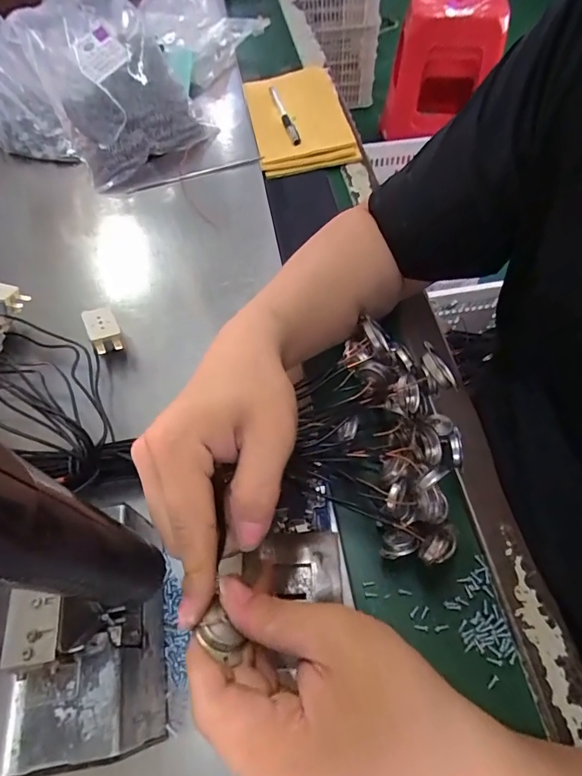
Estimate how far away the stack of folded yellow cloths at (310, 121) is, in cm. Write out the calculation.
Opposite edges: (289, 72), (312, 170)
Real size ≈ 14.0 cm
Size in the image = sqrt((312 - 289)^2 + (170 - 72)^2) = 101 px
Focal length ≈ 450 px
Distance from the camera = focal length * real size / size in the image = 450 * 14.0 / 101 = 62.4 cm
